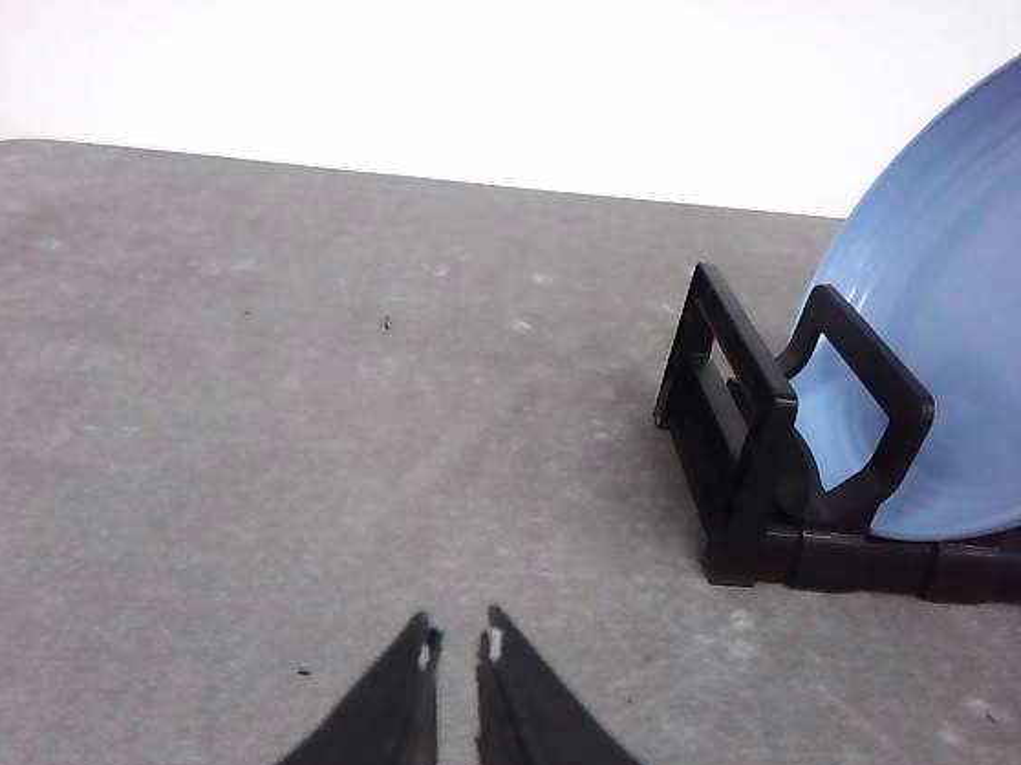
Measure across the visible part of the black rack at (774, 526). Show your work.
True size ≈ 11.3 cm
Edges: (831, 590), (853, 309)
Apparent size = √((853 − 831)² + (590 − 309)²) = 282 px
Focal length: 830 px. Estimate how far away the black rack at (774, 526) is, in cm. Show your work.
Distance = focal length × true size / apparent size = 830 × 11.3 / 282 = 33.3 cm
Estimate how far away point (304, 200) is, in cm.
63.2
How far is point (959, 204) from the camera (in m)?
0.358
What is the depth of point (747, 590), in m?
0.309
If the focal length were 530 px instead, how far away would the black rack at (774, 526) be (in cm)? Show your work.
Distance = focal length × true size / apparent size = 530 × 11.3 / 282 = 21.2 cm
